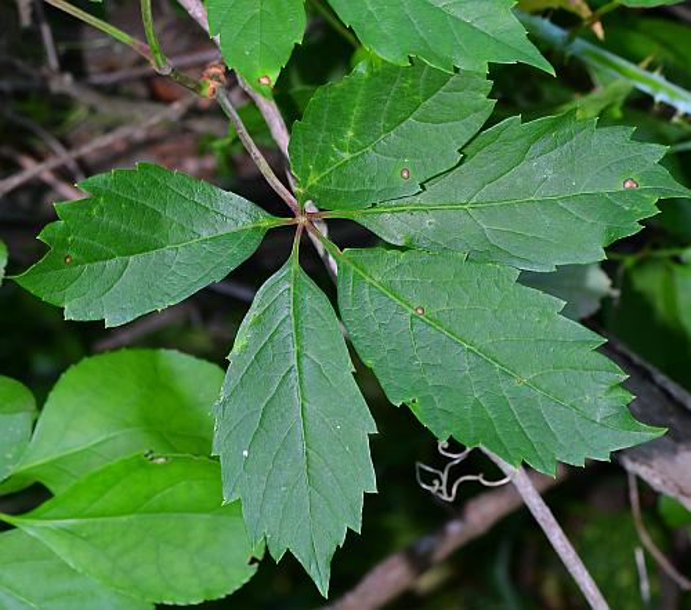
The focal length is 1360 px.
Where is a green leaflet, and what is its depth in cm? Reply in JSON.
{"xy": [295, 424], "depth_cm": 35.7}
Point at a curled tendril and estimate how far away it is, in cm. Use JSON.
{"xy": [444, 475], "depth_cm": 42.3}
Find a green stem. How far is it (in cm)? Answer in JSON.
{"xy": [254, 151], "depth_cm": 37.1}
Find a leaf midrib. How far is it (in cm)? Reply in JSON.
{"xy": [169, 246], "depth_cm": 35.6}
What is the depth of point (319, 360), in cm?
35.6
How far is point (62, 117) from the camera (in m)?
0.583
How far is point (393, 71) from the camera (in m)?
0.350
